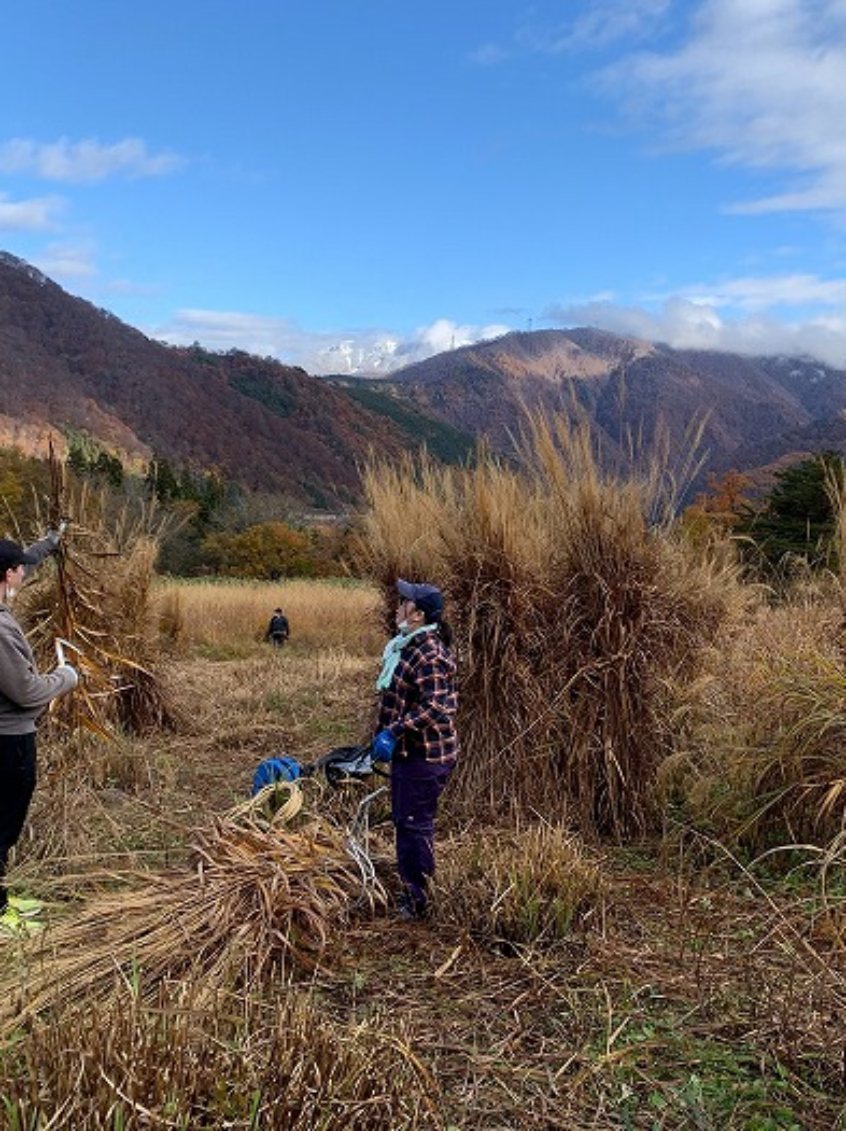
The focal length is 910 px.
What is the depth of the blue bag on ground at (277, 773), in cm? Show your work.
Opposite edges: (251, 785), (303, 768)
Real size: about 33.2 cm
Size in pixels = sqrt((303 - 251)^2 + (785 - 768)^2) = 55 px
Depth = focal length * real size / size in pixels = 910 * 33.2 / 55 = 549.3 cm
